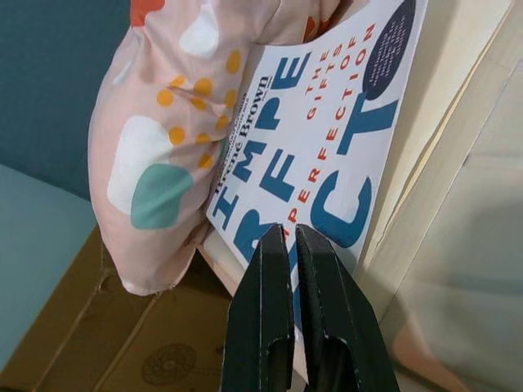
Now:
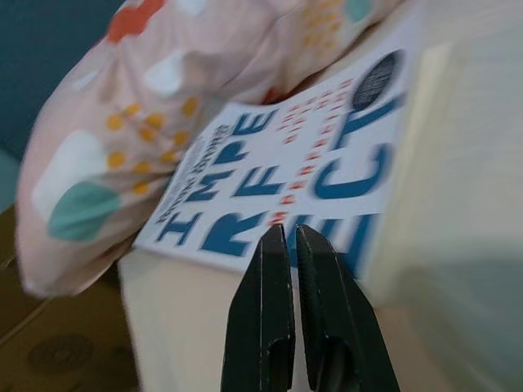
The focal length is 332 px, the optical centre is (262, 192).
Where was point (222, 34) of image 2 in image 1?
out of view
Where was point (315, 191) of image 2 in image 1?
moved
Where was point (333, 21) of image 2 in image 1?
out of view
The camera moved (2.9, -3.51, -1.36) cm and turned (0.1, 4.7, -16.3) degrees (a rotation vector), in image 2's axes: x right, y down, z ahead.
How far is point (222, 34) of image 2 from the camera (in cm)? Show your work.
Match in image 1: out of view, so can't triangulate
Estimated depth ~ 25.7 cm
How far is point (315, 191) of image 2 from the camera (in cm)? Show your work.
Match in image 1: it moved, so can't triangulate
Estimated depth ~ 14.8 cm
